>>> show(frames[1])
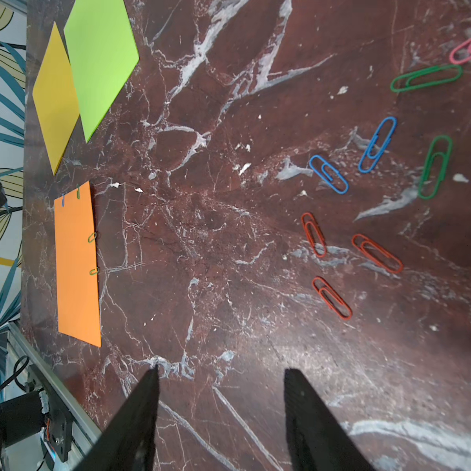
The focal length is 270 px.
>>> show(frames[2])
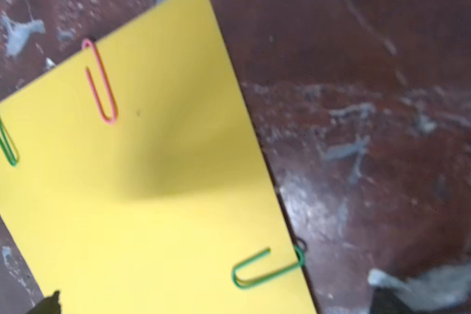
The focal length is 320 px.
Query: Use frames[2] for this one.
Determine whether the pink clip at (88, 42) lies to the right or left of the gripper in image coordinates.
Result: left
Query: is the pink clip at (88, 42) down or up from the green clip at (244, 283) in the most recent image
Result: up
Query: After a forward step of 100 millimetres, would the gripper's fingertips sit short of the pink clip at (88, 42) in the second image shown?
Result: No.
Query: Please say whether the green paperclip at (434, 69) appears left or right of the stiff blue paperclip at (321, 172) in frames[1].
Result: right
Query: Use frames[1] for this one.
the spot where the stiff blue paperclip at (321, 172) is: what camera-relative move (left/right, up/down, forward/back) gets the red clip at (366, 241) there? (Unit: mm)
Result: left: 18 / up: 39 / forward: 18
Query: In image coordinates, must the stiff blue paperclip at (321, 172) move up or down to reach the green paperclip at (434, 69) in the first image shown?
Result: up
